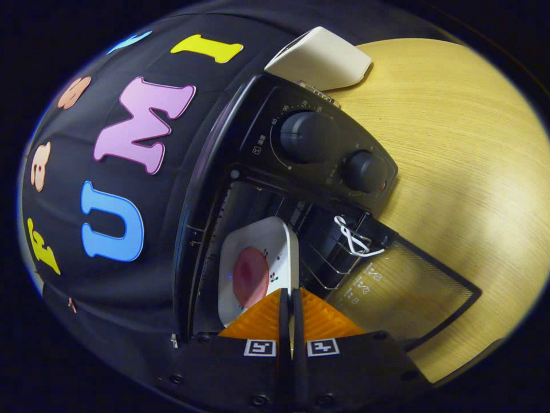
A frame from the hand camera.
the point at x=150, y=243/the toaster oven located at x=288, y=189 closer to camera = toaster oven located at x=288, y=189
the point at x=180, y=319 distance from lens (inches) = 5.4
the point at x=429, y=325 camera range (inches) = 3.8
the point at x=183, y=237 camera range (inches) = 4.4
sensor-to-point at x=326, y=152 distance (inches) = 4.2
